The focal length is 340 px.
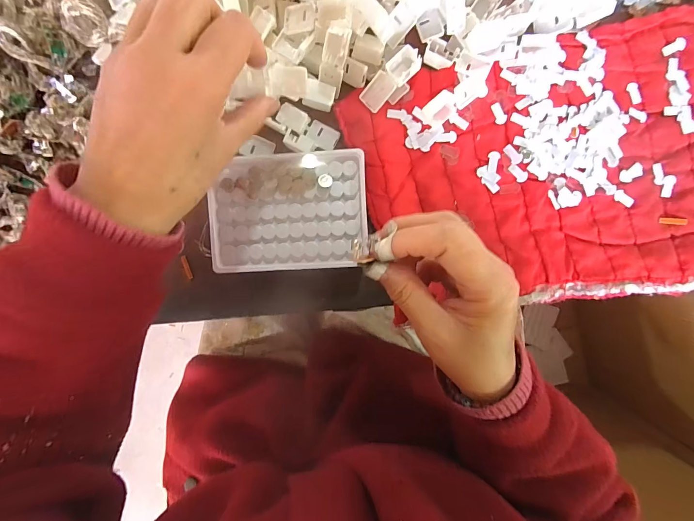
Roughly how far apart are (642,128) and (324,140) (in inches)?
10.50

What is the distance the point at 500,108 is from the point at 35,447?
39.8 centimetres

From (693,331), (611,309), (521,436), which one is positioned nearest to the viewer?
(521,436)

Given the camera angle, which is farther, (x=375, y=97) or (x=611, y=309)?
(x=611, y=309)

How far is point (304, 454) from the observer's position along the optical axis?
0.35 m

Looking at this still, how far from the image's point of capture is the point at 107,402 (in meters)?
0.24

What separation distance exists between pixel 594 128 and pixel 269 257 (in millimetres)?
293

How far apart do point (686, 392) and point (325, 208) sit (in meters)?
0.85

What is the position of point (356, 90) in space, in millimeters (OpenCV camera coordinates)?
(8, -144, 287)

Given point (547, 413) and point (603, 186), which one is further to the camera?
point (603, 186)

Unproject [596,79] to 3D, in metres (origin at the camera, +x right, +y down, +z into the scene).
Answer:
(0.207, -0.150, 0.281)

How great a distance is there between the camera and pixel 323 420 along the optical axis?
14.38 inches

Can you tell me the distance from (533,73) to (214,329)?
0.45 meters

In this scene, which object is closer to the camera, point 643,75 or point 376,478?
point 376,478

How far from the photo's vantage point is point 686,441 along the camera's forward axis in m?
0.68

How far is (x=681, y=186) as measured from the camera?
28.4cm

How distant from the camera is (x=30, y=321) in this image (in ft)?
0.55

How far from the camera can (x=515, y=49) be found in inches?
10.94

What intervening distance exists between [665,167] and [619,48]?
105 mm

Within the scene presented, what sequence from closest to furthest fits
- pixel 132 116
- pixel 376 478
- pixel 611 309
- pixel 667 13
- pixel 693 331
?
pixel 132 116, pixel 376 478, pixel 667 13, pixel 693 331, pixel 611 309

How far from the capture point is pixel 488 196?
0.29 metres

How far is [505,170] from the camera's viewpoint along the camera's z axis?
288 mm

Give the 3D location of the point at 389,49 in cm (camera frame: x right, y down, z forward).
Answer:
(3.6, -17.9, 28.8)
